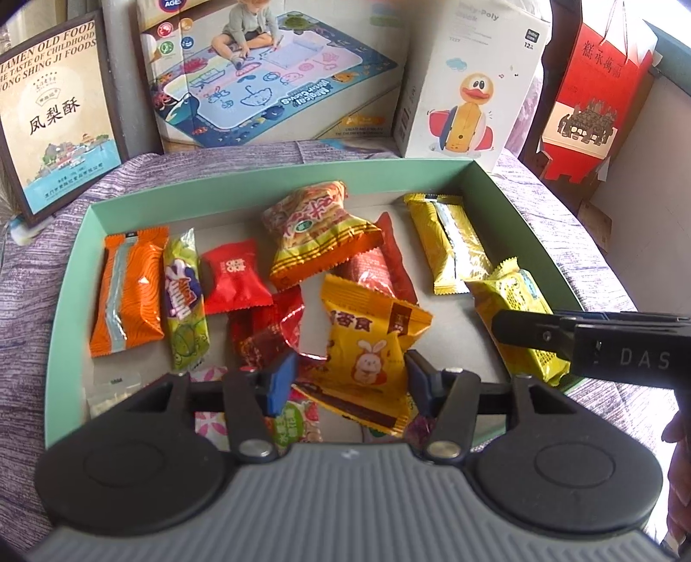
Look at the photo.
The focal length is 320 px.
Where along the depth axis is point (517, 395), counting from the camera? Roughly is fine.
8 cm

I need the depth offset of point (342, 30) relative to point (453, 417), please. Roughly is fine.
21 cm

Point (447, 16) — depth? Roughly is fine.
23 cm

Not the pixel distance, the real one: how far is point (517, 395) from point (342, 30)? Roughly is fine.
38 cm

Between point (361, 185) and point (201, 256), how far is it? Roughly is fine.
16 cm

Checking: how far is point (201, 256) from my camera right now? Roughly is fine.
25 cm

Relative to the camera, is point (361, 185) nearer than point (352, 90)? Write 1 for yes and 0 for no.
1

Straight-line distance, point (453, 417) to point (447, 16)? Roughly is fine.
35 cm

